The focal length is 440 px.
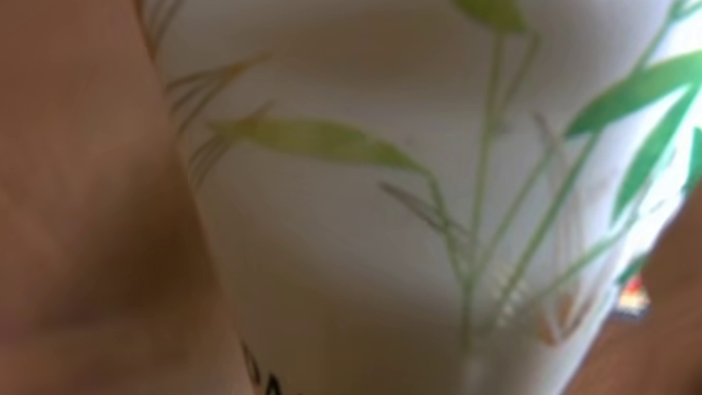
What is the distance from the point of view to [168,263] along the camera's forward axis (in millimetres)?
364

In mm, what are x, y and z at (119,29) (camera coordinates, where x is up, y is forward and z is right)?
(133, 352, -183)

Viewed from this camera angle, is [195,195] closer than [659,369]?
Yes

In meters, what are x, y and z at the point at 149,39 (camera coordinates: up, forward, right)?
(0.127, 0.358, -0.162)

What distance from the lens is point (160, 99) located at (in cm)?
36.0

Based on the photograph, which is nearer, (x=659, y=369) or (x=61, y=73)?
(x=61, y=73)

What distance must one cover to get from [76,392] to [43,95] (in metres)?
0.236

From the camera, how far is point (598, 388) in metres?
0.458

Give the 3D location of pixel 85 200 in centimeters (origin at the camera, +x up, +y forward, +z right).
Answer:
(-0.3, 35.0, -20.9)

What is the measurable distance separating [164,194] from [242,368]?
163mm

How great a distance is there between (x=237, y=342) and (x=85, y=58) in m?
0.259

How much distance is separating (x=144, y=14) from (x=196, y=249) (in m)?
0.194

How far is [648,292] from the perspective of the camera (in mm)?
468

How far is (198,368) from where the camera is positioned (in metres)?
0.371

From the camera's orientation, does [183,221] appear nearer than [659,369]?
Yes

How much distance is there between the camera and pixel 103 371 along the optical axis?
355 millimetres

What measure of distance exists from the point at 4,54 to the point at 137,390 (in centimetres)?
28.0

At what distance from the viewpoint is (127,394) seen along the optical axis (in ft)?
1.180

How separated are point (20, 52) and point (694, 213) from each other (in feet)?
2.177

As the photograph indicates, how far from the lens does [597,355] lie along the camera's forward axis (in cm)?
45.6

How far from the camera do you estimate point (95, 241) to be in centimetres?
35.2
